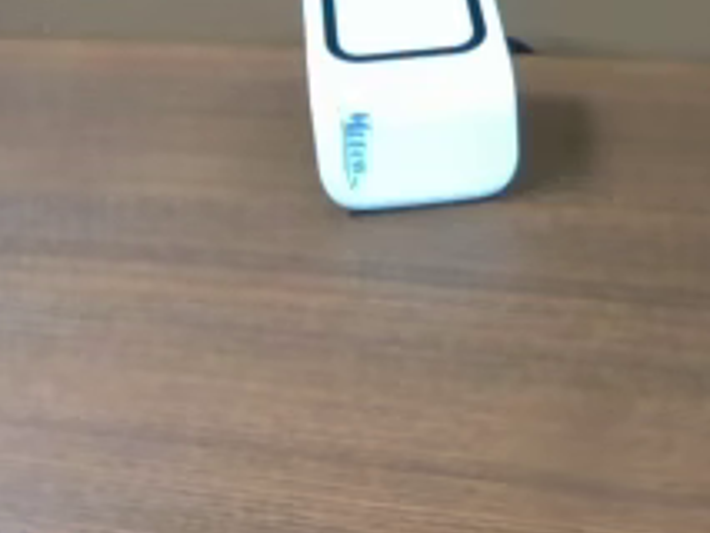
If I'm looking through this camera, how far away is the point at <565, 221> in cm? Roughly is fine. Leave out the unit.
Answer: 46
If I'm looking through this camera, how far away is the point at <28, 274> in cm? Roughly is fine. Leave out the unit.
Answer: 47
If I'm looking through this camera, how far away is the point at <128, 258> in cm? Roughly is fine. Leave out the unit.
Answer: 48
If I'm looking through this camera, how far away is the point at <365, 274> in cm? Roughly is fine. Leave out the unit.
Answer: 45
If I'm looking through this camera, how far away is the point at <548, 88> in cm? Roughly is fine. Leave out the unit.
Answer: 57
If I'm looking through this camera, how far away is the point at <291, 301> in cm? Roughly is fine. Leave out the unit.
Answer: 44
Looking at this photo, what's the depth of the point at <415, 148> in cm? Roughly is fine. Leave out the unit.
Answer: 47
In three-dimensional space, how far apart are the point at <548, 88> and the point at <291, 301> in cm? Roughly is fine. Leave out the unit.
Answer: 22
